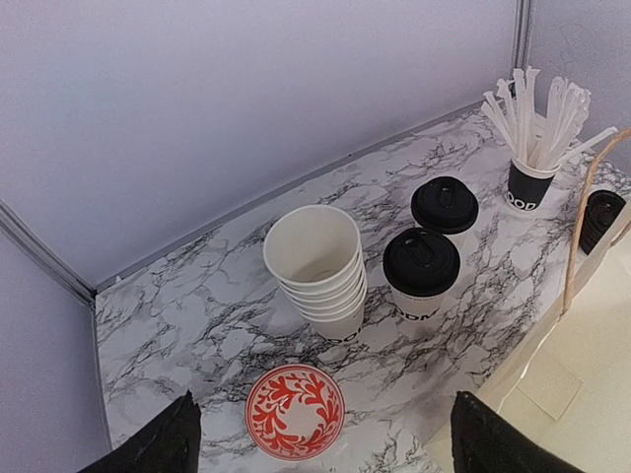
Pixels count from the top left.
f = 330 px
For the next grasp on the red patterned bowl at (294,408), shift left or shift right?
Left.
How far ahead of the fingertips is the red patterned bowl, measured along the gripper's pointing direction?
Roughly 7.7 inches.
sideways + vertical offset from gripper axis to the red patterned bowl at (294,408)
1.4 inches to the left; 10.1 inches down.
